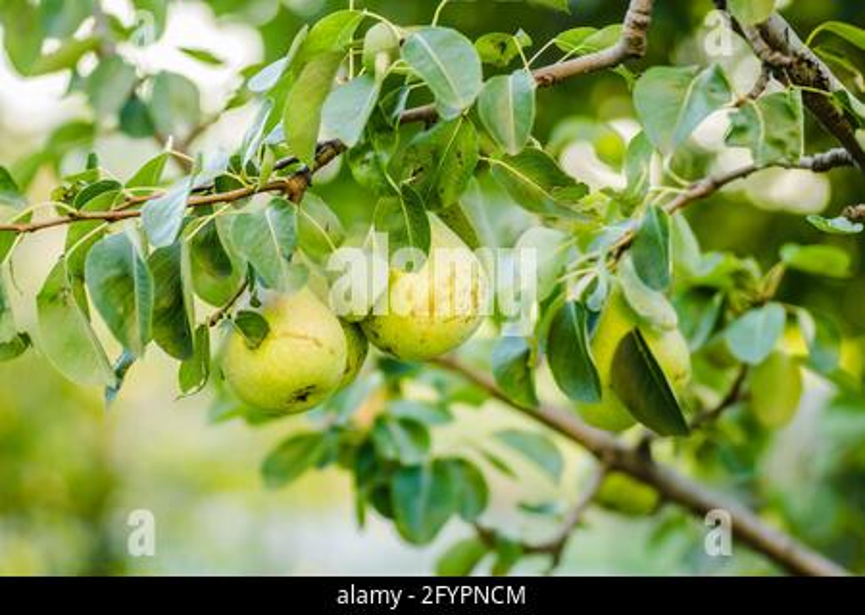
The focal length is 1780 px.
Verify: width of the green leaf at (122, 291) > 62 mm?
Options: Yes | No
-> No
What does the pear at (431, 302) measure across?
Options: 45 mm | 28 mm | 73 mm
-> 73 mm
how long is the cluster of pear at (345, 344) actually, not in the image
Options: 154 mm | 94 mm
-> 154 mm
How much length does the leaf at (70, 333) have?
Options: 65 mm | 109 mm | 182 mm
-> 65 mm
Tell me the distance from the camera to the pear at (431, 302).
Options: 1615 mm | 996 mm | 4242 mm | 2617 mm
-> 996 mm
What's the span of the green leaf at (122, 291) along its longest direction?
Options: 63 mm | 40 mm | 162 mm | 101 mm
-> 63 mm
